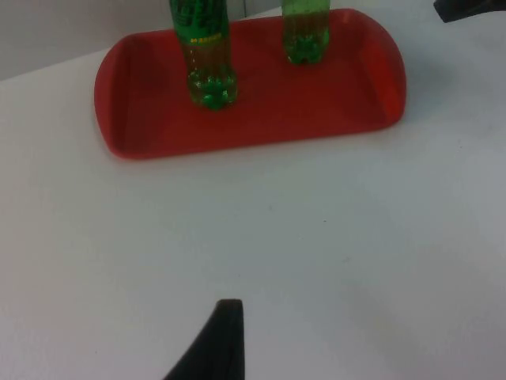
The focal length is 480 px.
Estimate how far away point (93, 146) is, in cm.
59.0
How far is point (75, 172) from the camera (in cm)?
56.2
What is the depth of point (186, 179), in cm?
54.5
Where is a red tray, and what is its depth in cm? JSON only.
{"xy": [352, 93], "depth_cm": 61.7}
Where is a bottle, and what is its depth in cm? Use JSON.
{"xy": [201, 20], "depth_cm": 51.4}
